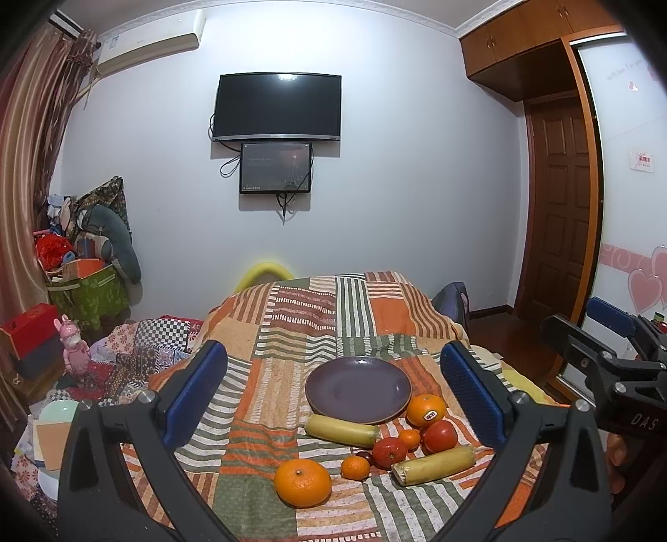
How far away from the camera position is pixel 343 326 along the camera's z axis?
26.71 inches

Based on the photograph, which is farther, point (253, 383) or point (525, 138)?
point (525, 138)

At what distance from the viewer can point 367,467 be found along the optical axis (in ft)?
0.808

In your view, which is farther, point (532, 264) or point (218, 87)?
point (532, 264)

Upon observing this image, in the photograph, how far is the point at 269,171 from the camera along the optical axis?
1.276 m

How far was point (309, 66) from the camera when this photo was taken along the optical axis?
3.985 feet

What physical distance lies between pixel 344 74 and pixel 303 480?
1.806 m

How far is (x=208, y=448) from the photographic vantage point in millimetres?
282

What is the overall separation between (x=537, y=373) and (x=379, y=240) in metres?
1.430

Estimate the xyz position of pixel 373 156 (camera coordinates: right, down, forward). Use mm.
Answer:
(238, -688, 1449)

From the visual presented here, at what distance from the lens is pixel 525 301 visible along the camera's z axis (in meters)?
1.818

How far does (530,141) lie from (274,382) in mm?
2515

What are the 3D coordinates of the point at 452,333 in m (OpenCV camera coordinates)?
(0.349, 0.190, 0.686)

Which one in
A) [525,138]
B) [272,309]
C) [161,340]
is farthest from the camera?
[525,138]

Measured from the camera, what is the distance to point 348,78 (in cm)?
128.5

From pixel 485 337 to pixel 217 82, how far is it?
2556 mm

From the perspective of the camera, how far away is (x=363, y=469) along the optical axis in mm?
242
